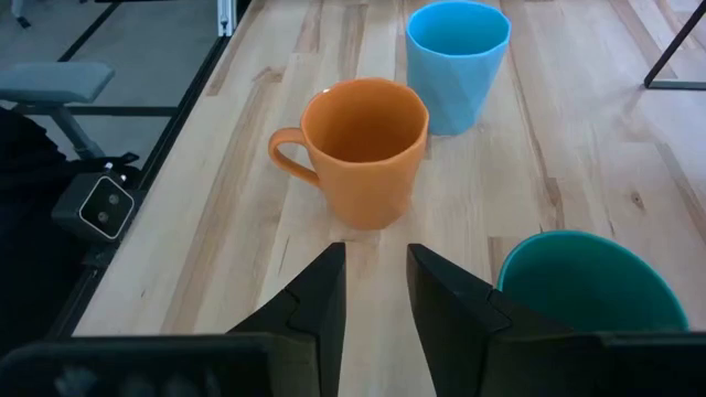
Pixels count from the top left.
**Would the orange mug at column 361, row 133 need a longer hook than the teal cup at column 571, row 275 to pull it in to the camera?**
Yes.

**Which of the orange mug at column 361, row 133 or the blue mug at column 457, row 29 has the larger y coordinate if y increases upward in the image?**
The blue mug.

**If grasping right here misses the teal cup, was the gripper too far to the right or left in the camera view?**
Left.

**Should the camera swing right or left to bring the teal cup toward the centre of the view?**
Right.

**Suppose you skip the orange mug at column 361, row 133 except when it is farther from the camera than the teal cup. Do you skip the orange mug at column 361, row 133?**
No.

